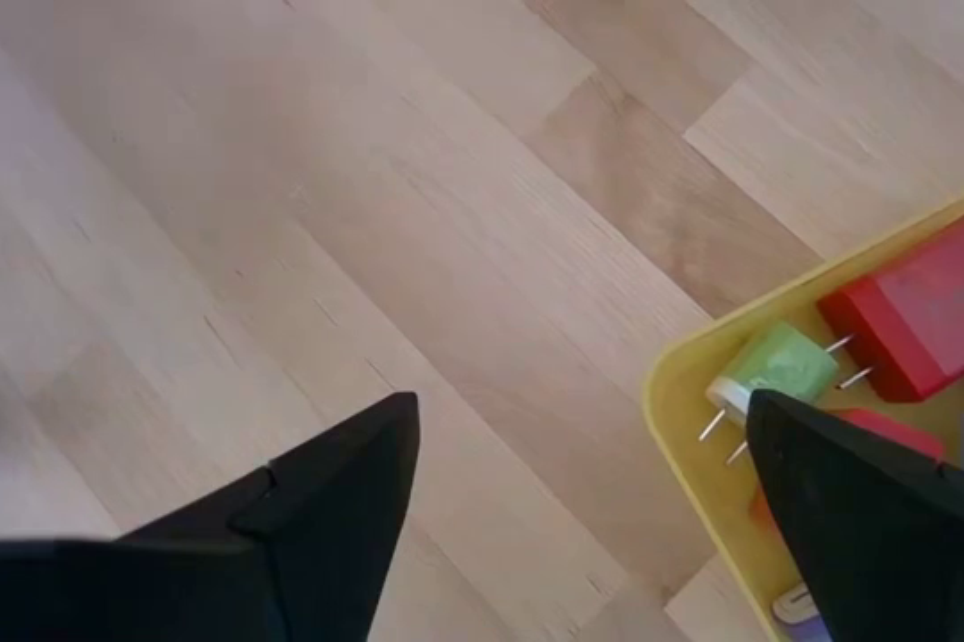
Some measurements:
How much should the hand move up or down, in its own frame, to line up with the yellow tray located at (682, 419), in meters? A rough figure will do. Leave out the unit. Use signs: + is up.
-0.06
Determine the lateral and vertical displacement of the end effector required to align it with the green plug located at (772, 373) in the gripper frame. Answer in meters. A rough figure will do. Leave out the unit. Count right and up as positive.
[0.07, -0.03]
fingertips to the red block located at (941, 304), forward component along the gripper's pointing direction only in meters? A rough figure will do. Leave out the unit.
0.09
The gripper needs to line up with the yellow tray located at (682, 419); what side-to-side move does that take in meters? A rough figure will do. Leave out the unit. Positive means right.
0.04
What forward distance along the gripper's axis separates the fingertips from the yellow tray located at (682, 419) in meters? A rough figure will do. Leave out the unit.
0.10
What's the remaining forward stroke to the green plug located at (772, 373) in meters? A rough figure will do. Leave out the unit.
0.08
